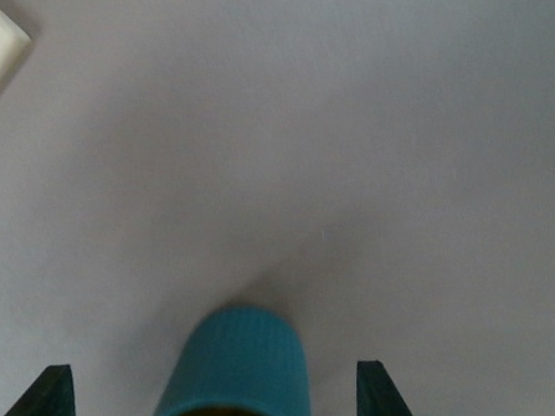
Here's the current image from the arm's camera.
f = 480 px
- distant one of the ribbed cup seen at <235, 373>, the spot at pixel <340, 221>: the spot at pixel <340, 221>
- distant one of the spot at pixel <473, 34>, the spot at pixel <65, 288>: the spot at pixel <65, 288>
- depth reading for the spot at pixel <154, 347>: 30.0 cm
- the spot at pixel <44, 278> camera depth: 29.1 cm
